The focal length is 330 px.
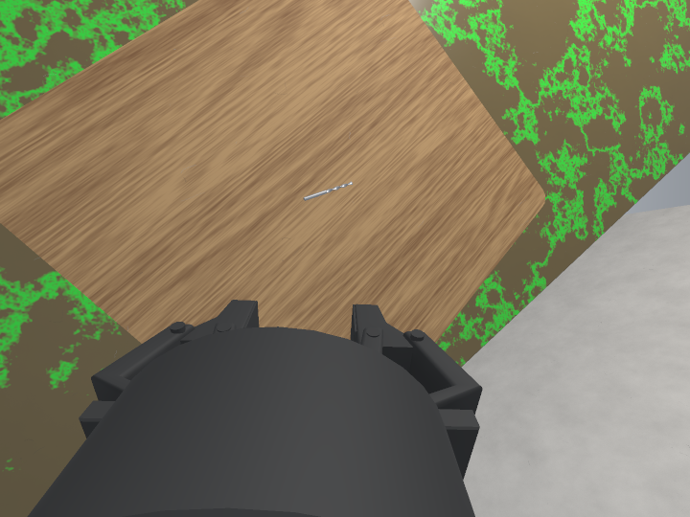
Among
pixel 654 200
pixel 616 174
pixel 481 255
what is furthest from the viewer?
pixel 654 200

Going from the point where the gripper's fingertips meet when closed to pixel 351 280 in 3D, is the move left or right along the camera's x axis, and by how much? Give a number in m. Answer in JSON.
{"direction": "right", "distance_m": 0.023}

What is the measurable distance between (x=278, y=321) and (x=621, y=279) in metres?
0.84

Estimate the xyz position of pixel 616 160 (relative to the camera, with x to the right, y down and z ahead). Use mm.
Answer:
(442, -160, 539)

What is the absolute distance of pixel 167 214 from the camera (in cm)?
31.5

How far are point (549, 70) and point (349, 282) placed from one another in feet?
1.48

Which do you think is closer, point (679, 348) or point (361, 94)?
point (361, 94)

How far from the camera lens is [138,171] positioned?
30.8 centimetres

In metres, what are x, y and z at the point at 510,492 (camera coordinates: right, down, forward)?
(0.245, 0.347, 0.491)

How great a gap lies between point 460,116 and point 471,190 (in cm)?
9.8

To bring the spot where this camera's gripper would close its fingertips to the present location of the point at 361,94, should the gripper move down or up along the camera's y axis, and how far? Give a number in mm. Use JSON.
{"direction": "up", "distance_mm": 219}

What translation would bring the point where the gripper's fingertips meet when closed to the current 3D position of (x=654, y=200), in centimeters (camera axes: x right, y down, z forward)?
(163.8, -33.0, 160.3)

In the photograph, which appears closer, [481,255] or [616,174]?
[481,255]

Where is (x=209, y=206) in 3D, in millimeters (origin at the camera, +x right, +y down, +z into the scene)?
(-134, -52, 328)

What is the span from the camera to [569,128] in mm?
505

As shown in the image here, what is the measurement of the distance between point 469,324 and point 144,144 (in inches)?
16.28

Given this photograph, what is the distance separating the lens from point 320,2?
377mm

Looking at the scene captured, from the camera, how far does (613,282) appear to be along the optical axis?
78.2 centimetres

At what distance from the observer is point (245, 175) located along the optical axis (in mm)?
341

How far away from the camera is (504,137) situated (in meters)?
0.46

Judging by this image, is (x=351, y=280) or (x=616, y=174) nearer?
(x=351, y=280)

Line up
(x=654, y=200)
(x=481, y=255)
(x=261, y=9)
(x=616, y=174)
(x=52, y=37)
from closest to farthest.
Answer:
(x=52, y=37) → (x=261, y=9) → (x=481, y=255) → (x=616, y=174) → (x=654, y=200)

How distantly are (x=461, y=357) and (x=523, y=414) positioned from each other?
0.29 m

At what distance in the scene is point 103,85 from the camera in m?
0.30

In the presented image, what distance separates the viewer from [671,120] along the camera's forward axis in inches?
23.39

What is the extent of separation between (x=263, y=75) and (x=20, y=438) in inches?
15.51

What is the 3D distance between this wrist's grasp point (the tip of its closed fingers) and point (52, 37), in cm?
36.1
